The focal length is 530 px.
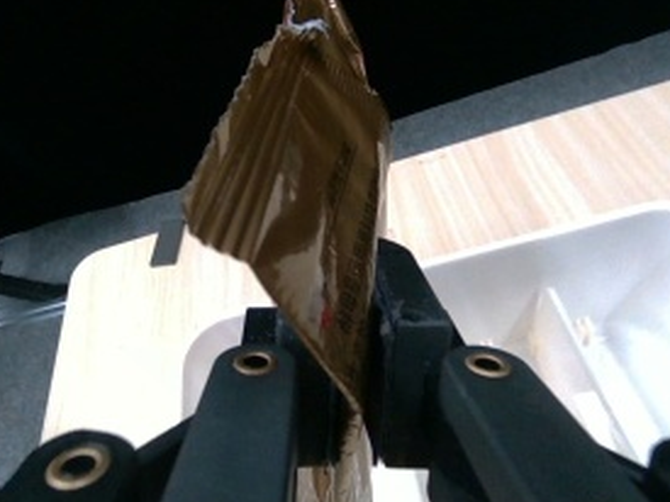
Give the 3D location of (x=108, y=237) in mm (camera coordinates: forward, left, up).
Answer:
(1391, 617, 37)

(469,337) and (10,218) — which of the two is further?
(10,218)

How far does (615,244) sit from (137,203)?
1.361 meters

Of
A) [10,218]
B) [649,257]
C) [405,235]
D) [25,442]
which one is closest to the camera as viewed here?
[649,257]

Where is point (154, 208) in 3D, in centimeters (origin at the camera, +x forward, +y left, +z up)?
(139.7, 49.0, 11.6)

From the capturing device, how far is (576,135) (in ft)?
1.282

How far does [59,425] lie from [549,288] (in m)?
0.307

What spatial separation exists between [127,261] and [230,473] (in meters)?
0.394

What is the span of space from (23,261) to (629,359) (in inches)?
59.79

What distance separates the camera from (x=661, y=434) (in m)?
0.261

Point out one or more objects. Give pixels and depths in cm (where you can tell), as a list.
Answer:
- packet [308,203]
- tub [622,313]: 28.4 cm

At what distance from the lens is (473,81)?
3.805 ft

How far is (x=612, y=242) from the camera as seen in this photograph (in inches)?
9.61

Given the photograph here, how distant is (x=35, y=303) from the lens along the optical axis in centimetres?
132.4

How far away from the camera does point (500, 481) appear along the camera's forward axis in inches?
2.21

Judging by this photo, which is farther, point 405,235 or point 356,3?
point 356,3

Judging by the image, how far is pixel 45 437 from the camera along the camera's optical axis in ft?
1.094

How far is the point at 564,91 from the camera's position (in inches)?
47.67
